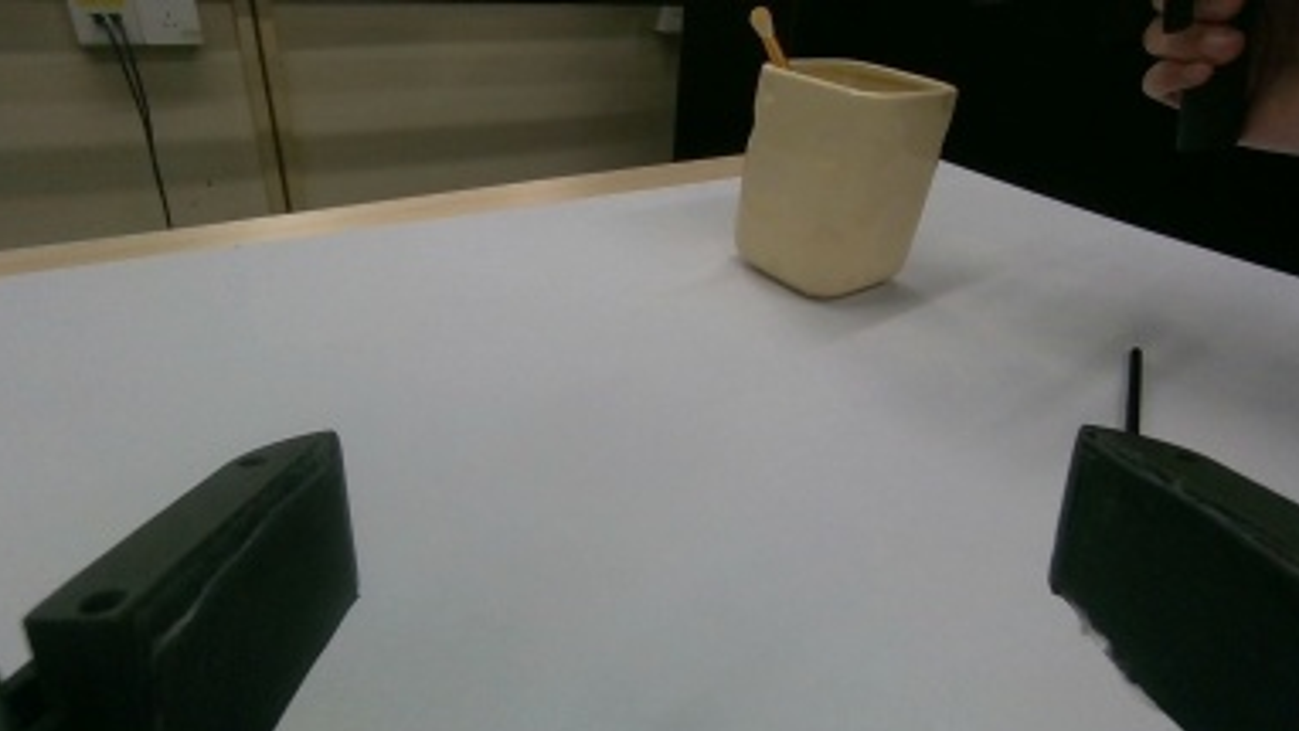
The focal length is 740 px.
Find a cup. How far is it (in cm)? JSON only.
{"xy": [851, 117], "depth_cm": 35.1}
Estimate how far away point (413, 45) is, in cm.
143.8
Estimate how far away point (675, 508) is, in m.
0.257
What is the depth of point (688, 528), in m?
0.250
